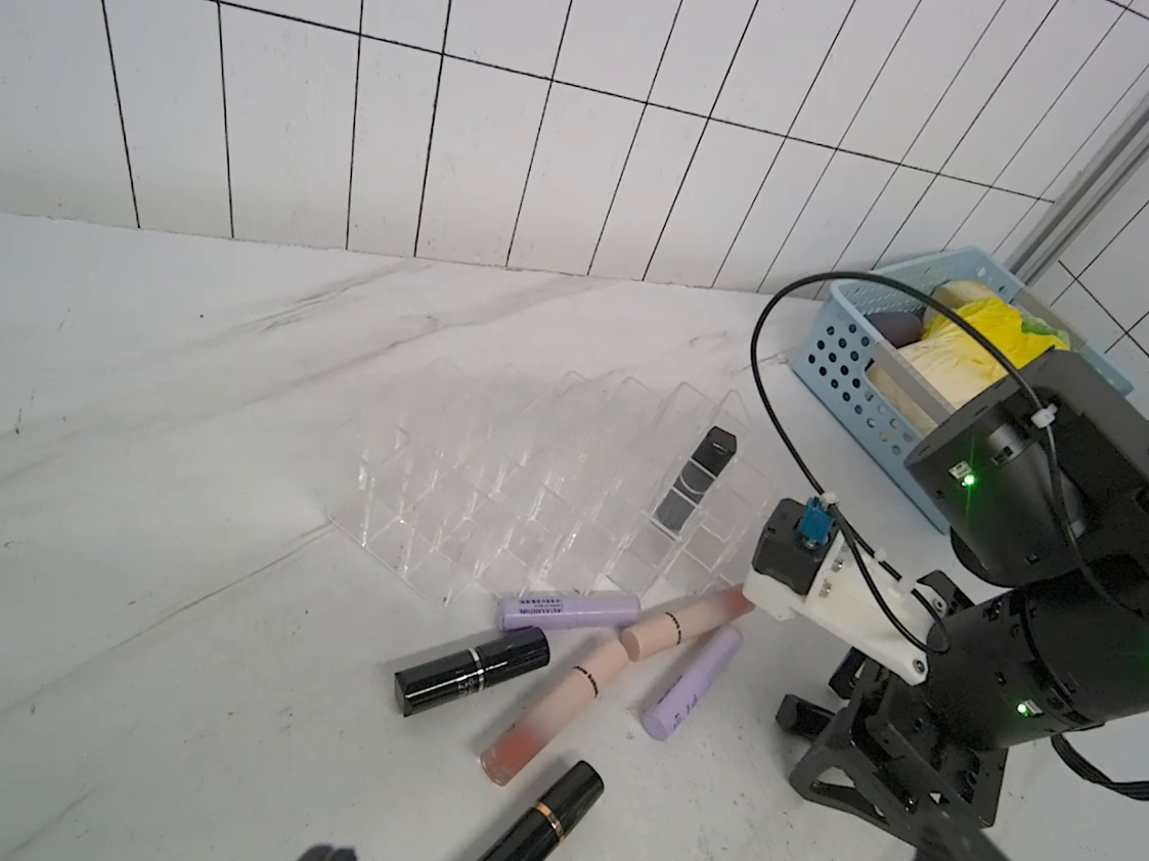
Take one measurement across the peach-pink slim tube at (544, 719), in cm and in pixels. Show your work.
Real size ≈ 9.3 cm
Edges: (486, 774), (622, 647)
Apparent size = √((622 - 486)² + (774 - 647)²) = 186 px
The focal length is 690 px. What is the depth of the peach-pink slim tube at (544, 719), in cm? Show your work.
Depth = focal length · real size / apparent size = 690 · 9.3 / 186 = 34.5 cm
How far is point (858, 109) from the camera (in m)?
0.58
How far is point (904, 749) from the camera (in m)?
0.29
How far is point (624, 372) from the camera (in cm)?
53.3
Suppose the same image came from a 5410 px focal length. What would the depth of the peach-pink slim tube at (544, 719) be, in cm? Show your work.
Depth = focal length · real size / apparent size = 5410 · 9.3 / 186 = 270.5 cm
